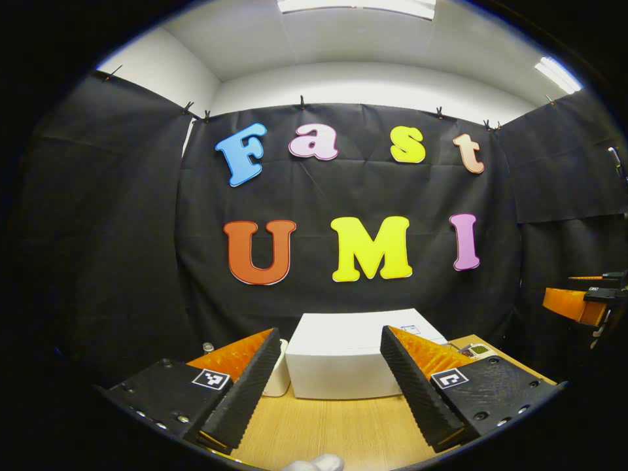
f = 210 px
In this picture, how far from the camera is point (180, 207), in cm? 78 cm
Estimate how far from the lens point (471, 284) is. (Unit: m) 0.74 m
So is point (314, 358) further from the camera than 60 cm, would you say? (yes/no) no
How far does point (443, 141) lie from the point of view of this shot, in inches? 33 in
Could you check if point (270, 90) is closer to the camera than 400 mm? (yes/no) no
